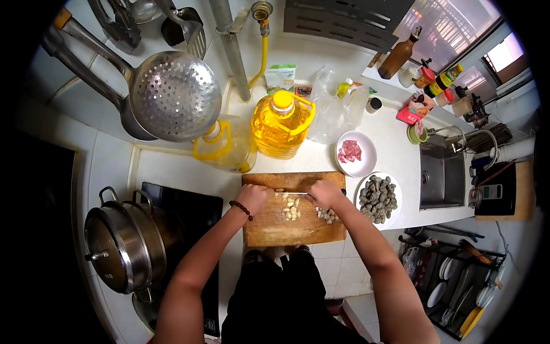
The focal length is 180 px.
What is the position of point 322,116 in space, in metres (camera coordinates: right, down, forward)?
(0.142, -0.172, 0.553)

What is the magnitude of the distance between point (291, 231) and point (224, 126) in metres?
0.446

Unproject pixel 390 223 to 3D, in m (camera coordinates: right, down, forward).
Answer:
(0.484, 0.241, 0.626)

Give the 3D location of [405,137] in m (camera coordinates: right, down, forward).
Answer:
(0.624, -0.152, 0.702)

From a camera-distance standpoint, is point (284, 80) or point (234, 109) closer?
point (284, 80)

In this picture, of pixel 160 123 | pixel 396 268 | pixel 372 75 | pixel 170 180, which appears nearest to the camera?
pixel 160 123

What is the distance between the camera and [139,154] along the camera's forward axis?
650 mm

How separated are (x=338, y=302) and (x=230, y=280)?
1301mm

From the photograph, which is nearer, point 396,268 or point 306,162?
point 396,268

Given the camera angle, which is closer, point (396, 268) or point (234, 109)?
point (396, 268)

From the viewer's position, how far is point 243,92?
2.083ft

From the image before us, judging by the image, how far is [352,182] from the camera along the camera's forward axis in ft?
2.156

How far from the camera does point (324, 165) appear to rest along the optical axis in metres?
0.673

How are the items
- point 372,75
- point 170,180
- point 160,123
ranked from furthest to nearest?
point 170,180 → point 372,75 → point 160,123

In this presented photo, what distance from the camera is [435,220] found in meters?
0.627

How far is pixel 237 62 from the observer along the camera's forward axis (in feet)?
1.513

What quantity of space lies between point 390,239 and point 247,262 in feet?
4.627

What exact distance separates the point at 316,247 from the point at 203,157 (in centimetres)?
133.8

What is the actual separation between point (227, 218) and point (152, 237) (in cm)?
23.0

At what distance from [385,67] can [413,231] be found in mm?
1596

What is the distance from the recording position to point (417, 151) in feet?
2.273

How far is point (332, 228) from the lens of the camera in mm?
624

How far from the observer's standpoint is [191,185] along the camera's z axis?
2.121 feet
